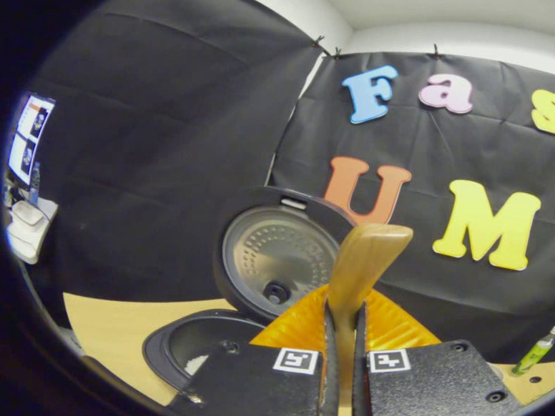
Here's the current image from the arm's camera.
Prompt: Is the gap between the camera and the spot at (468, 137) smaller than 100 cm? Reply YES or NO.
Response: YES

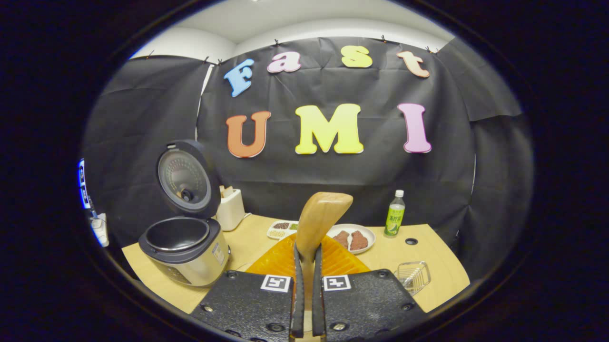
Prompt: Is the gap between the camera and the spot at (229, 275) smaller than 4 cm? Reply YES or NO.
Response: NO

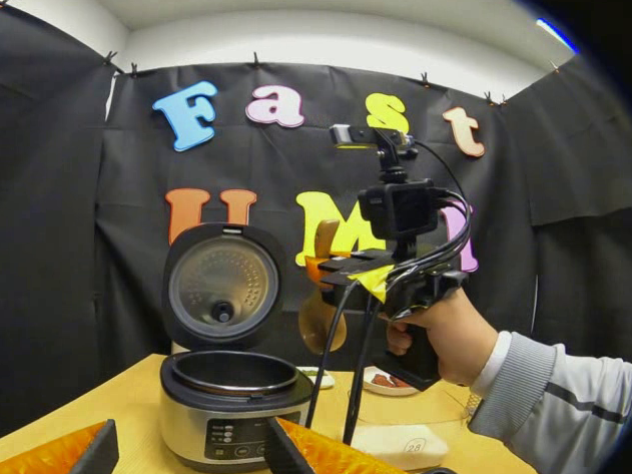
Prompt: Is the gap between the camera and the spot at (420, 333) smaller than 18 cm? Reply YES or NO.
Response: NO

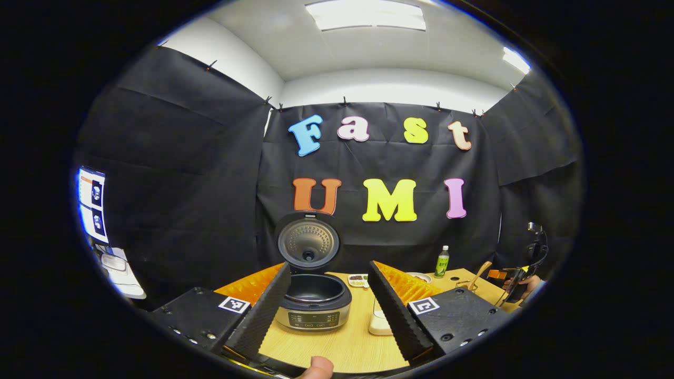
Prompt: Is the gap between the camera and the spot at (323, 288) smaller than 20 cm? Reply YES or NO.
Response: NO

